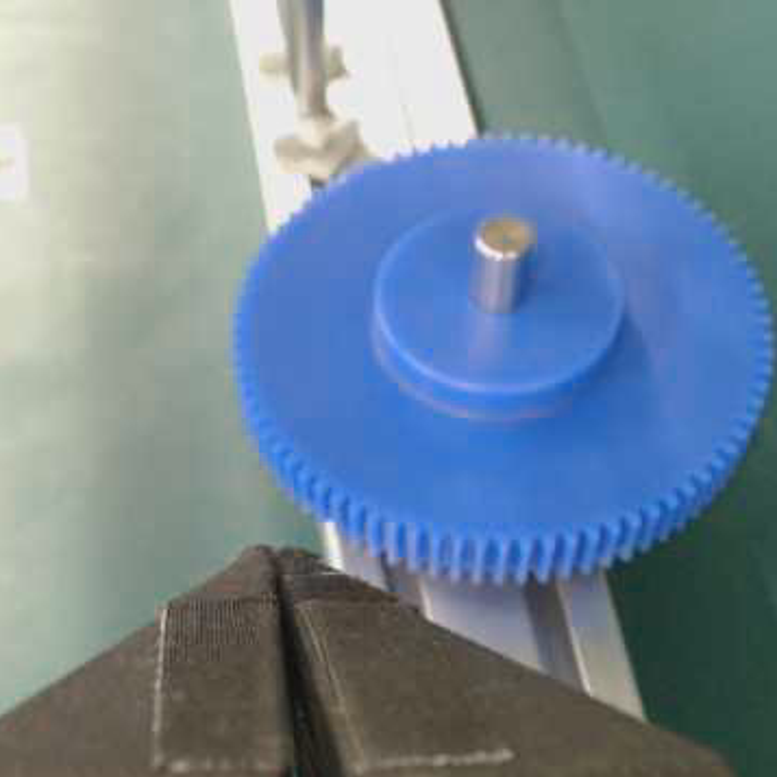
Am I right that the small gear is wider than 200 millimeters?
[a] Yes
[b] No
Answer: [b]
